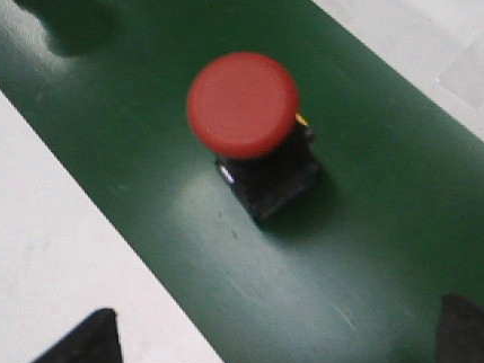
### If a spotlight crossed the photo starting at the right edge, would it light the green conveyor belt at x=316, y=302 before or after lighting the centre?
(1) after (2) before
(2)

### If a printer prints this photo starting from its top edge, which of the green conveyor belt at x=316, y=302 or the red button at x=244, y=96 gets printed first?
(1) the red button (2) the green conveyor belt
(1)

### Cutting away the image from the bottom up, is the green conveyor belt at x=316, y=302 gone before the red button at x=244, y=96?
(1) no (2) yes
(2)

